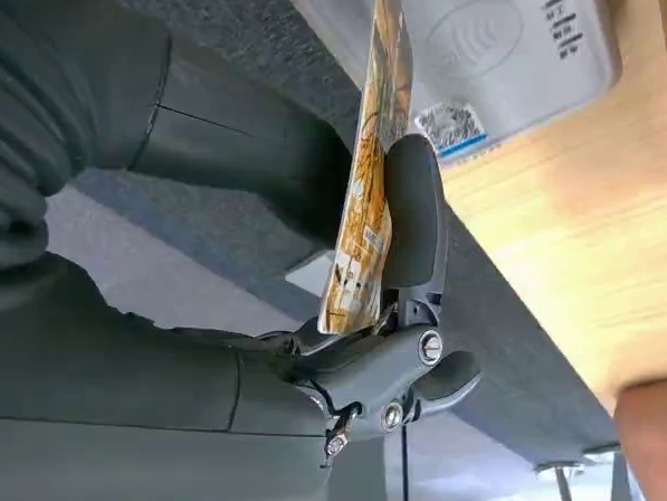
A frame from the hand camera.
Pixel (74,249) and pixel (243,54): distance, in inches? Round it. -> 36 in
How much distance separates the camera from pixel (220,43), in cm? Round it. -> 98 cm
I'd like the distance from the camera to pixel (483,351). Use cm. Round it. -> 199 cm
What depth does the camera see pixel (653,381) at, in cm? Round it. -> 44 cm
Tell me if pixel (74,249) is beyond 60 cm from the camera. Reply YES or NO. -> YES
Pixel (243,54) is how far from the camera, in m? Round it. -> 1.00 m
